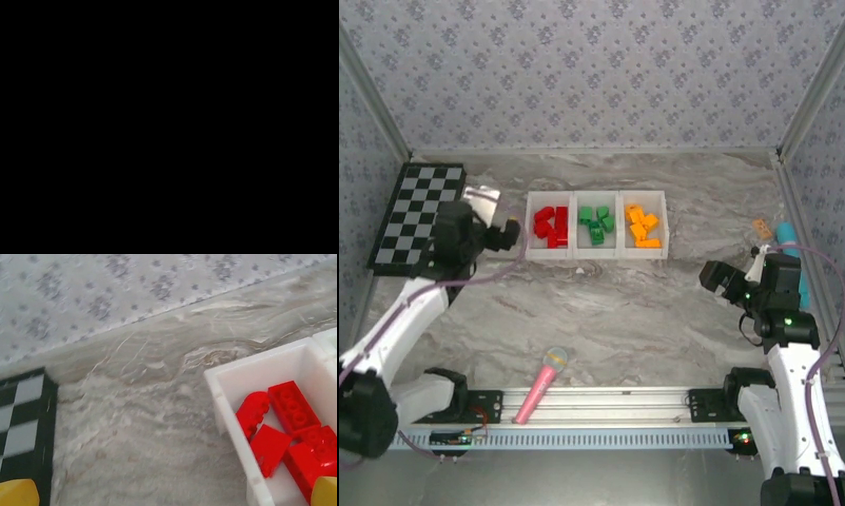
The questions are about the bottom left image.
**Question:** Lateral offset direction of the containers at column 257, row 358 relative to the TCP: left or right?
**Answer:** Right

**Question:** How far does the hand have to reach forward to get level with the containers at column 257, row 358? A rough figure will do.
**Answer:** About 21 cm

